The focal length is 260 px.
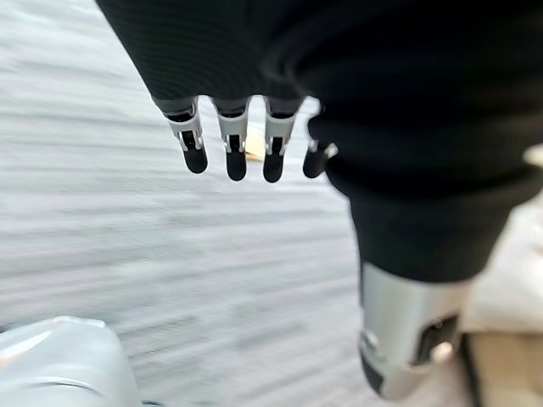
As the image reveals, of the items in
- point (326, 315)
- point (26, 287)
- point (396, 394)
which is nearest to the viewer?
point (396, 394)

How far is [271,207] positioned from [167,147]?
0.345 metres

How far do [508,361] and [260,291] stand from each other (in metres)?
0.907

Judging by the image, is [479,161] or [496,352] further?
[496,352]

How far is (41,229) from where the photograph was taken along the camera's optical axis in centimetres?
59.1

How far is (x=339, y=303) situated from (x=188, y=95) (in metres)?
0.883

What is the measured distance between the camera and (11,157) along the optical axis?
23.73 inches

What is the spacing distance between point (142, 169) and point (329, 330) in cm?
71.8

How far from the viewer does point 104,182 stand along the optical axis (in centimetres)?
66.3

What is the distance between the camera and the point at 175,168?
74.3cm

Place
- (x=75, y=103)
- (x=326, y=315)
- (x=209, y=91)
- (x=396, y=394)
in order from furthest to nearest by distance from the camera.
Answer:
(x=326, y=315) → (x=75, y=103) → (x=396, y=394) → (x=209, y=91)

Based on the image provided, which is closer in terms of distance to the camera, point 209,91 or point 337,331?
point 209,91

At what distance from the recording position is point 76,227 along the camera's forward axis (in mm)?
617

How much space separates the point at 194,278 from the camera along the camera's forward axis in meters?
0.693

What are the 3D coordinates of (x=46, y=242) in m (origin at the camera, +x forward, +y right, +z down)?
(0.588, -0.510, 0.052)

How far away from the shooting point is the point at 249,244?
0.781 m

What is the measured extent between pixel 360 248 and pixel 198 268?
687mm

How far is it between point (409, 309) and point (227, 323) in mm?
704

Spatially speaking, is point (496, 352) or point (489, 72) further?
point (496, 352)

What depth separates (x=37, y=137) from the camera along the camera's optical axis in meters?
0.632

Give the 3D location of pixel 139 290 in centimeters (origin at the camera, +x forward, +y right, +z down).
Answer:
(63.4, -32.7, 17.1)

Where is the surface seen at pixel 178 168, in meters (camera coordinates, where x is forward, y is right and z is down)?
(0.748, -0.277, -0.142)

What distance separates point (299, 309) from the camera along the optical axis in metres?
0.802
